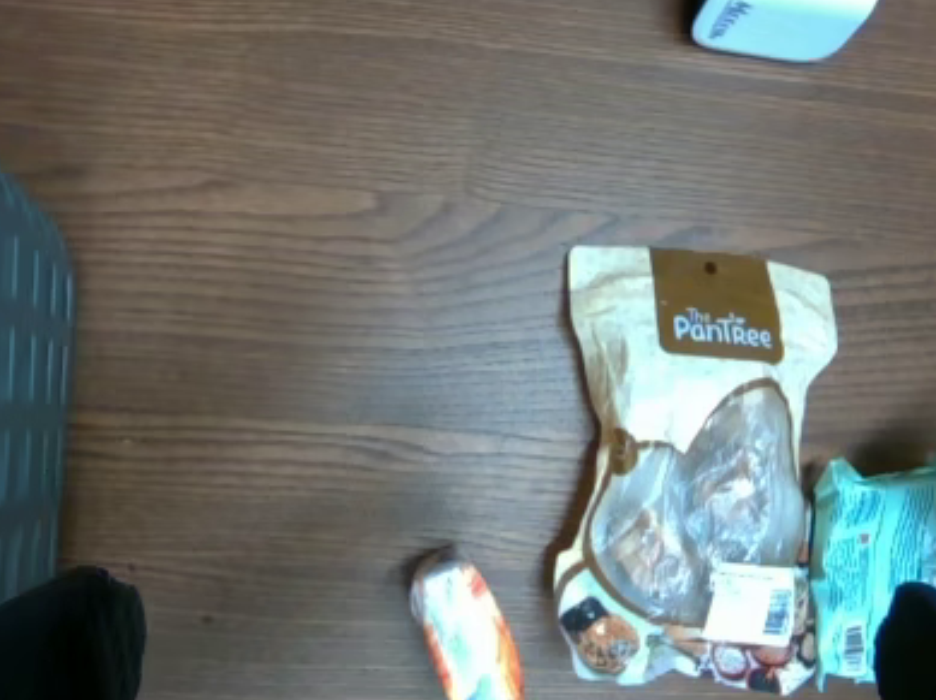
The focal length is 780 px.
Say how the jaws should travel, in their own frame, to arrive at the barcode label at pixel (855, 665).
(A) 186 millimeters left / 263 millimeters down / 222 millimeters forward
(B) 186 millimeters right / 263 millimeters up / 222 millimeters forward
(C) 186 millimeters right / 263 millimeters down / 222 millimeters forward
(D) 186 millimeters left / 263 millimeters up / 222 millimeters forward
C
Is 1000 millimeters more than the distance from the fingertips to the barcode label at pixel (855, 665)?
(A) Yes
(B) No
A
